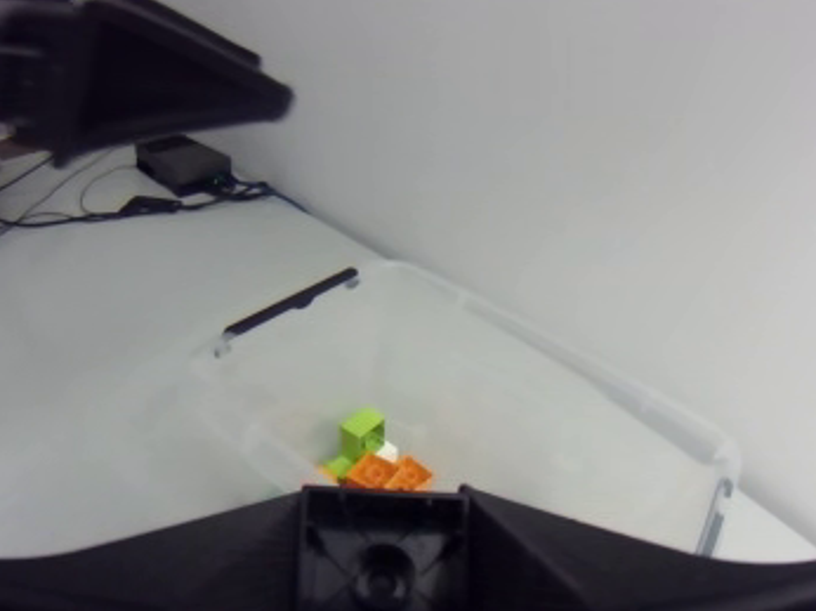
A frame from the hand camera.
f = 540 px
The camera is 14.2 in above the table.
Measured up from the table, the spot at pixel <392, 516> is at 11.0 in.
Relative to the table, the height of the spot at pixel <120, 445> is 0.0 in.
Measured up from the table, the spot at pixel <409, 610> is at 10.7 in.
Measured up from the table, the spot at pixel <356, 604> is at 10.6 in.
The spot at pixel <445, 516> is 11.1 in above the table.
